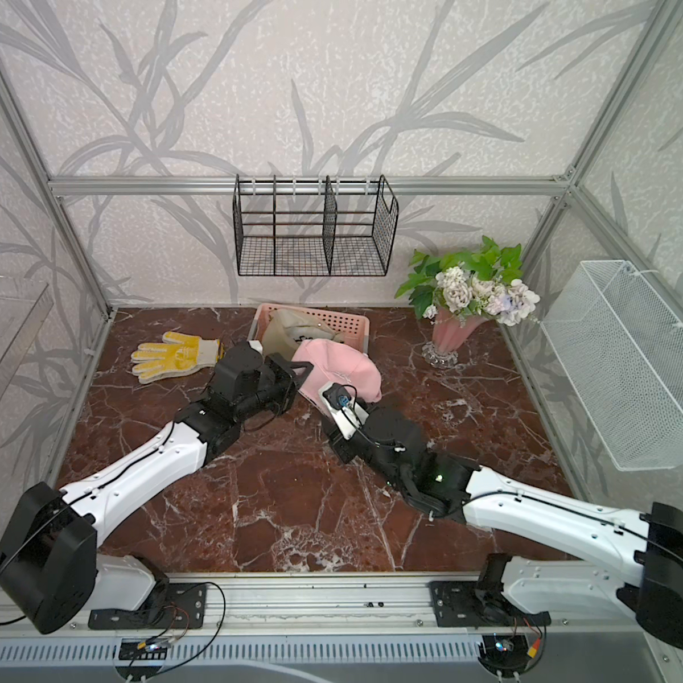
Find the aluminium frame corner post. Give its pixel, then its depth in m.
(543, 236), 1.057 m
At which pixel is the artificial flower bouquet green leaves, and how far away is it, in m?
(458, 284), 0.855 m
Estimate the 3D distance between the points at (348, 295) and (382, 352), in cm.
22.1
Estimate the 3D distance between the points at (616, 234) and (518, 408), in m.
0.428
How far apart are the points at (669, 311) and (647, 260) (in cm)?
13.3
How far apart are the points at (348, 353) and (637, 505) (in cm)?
62.6
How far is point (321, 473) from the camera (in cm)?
91.0
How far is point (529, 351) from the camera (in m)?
1.168
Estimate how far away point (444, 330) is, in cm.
99.8
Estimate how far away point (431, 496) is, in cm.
55.9
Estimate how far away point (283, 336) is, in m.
1.040
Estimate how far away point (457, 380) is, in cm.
107.1
